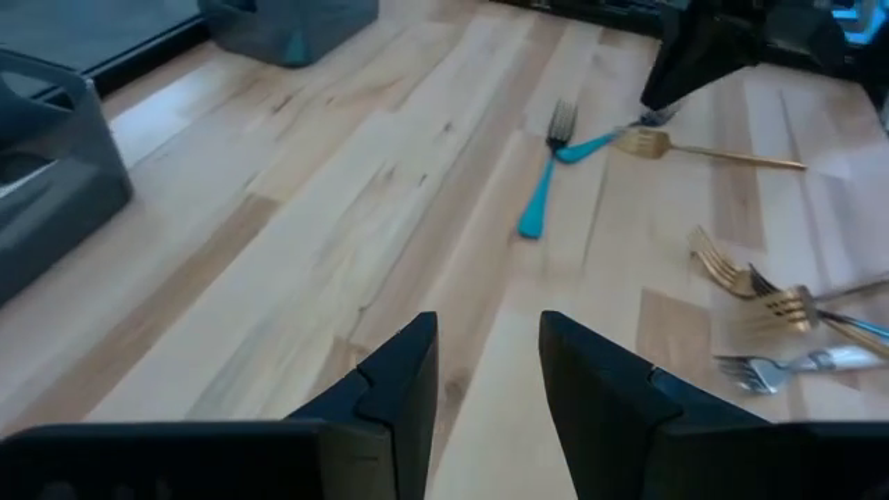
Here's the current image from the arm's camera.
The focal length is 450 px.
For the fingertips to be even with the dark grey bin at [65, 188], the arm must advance 17.4 cm.
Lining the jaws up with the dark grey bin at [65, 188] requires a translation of 24.6 cm left and 0.0 cm up.
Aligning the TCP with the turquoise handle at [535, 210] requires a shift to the right.
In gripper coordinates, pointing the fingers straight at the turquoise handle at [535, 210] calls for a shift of 5.6 cm right and 3.2 cm down.
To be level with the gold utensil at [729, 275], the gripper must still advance 20.0 cm.
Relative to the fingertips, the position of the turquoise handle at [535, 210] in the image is higher.
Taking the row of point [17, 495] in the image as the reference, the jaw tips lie above it.
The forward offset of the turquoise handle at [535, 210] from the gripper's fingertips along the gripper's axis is 24.5 cm.
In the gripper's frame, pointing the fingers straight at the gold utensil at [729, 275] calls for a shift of 19.0 cm right and 6.8 cm down.
